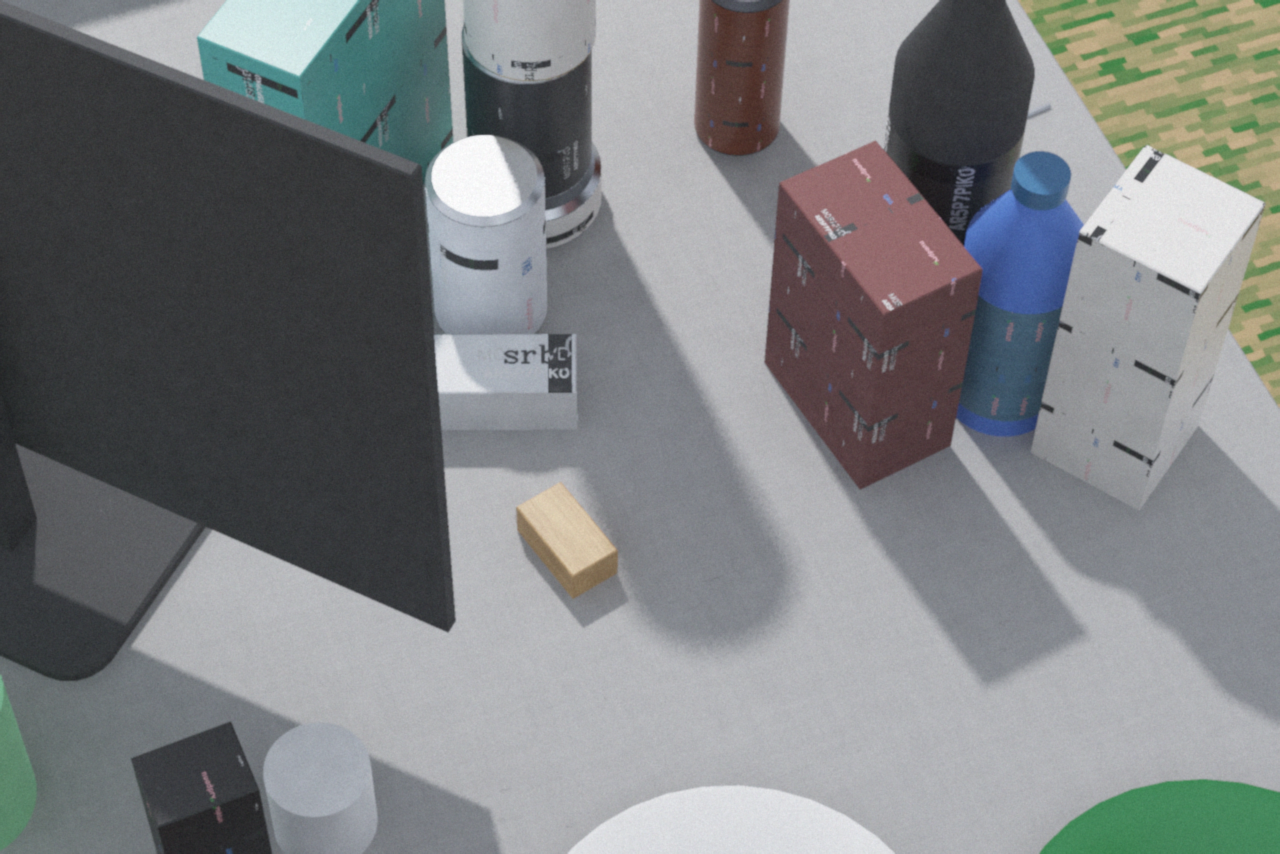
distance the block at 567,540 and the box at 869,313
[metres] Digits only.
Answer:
0.21
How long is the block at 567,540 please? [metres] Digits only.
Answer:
0.06
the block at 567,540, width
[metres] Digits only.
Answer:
0.03
